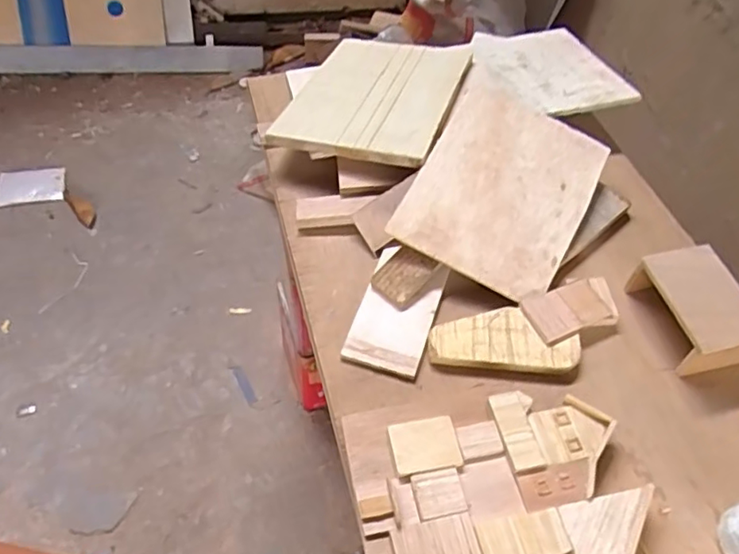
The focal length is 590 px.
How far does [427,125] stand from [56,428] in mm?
1157

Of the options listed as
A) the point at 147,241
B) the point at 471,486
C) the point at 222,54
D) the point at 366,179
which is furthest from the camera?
the point at 222,54

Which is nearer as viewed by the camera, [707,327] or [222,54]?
[707,327]

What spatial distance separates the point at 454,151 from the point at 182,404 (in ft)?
3.304

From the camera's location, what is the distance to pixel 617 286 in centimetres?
74.0

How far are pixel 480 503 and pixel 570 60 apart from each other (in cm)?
70.8

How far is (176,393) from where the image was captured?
4.771 ft

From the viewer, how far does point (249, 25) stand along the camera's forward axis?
2.278m

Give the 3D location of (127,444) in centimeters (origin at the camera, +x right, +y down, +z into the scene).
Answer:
(-57.0, 39.4, 138.9)

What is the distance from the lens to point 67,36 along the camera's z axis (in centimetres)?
199.4

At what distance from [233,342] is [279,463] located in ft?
1.142

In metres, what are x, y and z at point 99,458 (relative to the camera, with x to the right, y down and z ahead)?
(-0.627, 0.422, 1.371)

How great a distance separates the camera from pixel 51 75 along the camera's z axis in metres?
2.099

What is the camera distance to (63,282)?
1.610 meters

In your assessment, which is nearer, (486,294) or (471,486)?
(471,486)

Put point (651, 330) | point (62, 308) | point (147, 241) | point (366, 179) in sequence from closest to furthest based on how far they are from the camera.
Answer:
1. point (651, 330)
2. point (366, 179)
3. point (62, 308)
4. point (147, 241)

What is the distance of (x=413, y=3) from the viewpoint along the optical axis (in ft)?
4.944

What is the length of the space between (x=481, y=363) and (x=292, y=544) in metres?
0.843

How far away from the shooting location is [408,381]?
25.86 inches

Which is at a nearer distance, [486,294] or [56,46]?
[486,294]

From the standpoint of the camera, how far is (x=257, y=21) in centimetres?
231.4

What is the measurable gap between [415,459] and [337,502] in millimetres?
820

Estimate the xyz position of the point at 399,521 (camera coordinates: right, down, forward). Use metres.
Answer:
(0.027, 0.225, 0.544)
